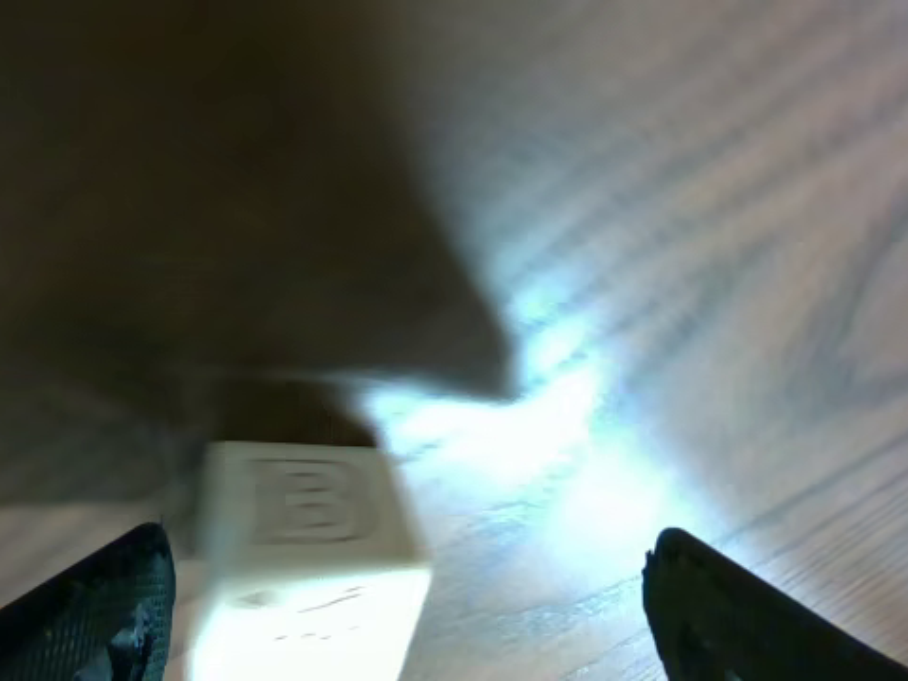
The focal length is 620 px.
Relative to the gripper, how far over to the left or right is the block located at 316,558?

left: 1.2 centimeters

